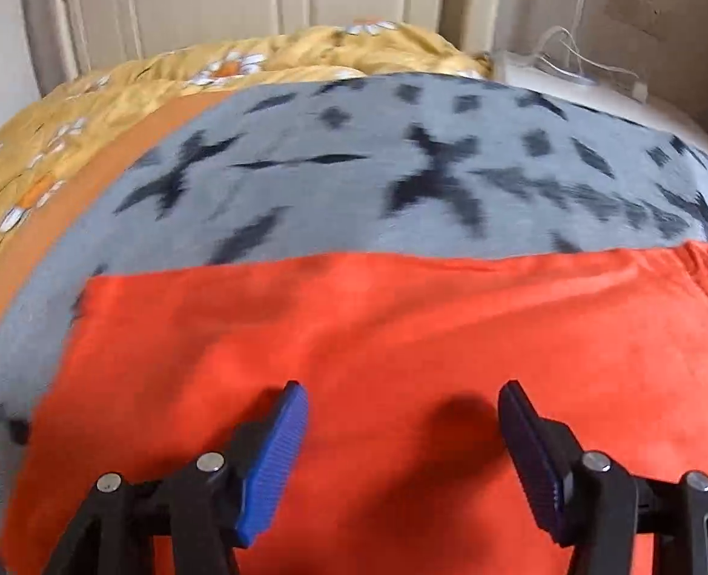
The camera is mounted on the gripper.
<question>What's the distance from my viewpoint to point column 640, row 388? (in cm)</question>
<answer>11cm</answer>
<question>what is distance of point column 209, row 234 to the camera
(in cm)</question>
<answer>23cm</answer>
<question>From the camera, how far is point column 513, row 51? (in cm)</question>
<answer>70cm</answer>
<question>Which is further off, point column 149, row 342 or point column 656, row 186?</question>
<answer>point column 656, row 186</answer>
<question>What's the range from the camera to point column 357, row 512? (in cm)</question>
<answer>10cm</answer>
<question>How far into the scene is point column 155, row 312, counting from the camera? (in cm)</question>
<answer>17cm</answer>
